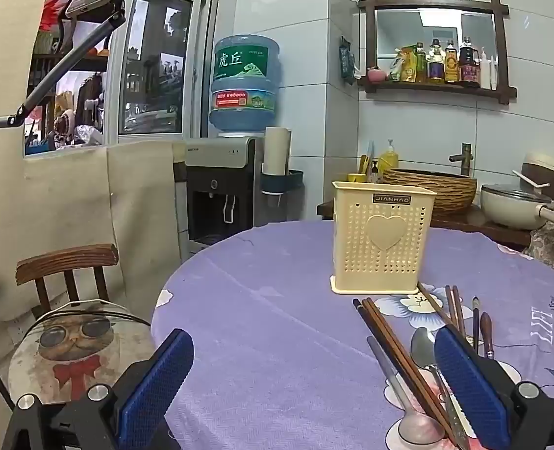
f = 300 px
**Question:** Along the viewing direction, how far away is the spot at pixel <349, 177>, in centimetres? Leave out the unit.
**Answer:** 132.9

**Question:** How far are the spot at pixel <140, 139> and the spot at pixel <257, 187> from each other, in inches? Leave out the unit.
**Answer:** 19.5

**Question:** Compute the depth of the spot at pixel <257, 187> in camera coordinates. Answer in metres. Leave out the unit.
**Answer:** 1.053

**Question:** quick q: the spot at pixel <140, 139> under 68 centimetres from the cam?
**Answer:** nope

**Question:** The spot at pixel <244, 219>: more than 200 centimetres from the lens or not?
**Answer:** nope

